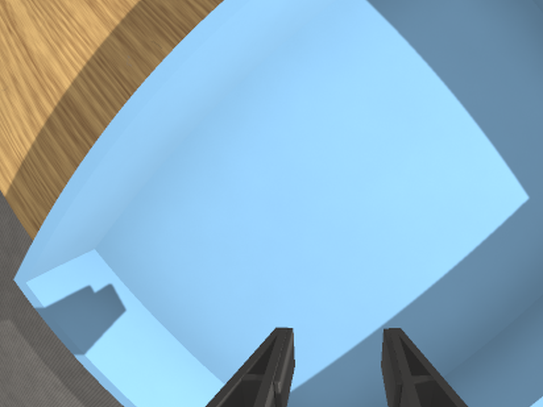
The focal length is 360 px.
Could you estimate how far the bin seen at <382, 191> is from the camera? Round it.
16 cm.
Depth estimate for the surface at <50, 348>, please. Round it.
Looks like 103 cm.
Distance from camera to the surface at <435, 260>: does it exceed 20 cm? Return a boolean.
false
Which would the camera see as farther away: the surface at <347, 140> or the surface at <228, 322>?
Probably the surface at <228, 322>.
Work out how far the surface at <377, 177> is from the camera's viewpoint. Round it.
Somewhere near 16 cm.
